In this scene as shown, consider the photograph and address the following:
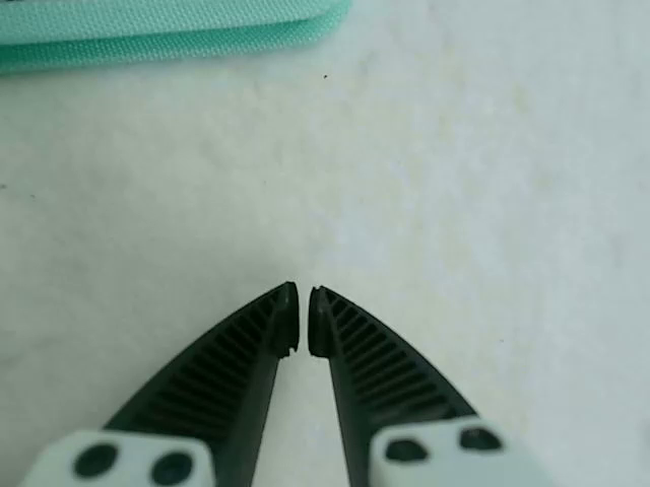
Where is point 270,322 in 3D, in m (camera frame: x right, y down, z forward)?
(-0.016, 0.020, 0.115)

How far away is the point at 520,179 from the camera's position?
0.174 m

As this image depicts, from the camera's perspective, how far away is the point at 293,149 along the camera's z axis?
159 millimetres

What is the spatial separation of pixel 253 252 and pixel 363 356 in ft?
0.213

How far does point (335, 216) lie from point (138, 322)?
0.073 meters

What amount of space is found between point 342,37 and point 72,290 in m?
0.125

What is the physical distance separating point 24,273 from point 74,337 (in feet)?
0.080

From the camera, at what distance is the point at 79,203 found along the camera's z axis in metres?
0.147

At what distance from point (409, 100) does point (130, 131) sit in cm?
9.7

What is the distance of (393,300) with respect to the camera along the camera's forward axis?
0.163 meters

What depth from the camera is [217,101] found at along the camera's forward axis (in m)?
0.156

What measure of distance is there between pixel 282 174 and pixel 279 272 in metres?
0.034

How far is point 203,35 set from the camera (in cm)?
15.3

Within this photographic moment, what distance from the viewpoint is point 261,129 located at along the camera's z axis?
0.518ft

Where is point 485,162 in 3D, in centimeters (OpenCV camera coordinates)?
(5.6, -3.0, 17.2)

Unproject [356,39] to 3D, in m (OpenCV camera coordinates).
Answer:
(0.008, -0.074, 0.165)

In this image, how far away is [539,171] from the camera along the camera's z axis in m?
0.176

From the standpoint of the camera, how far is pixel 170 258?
0.494 ft
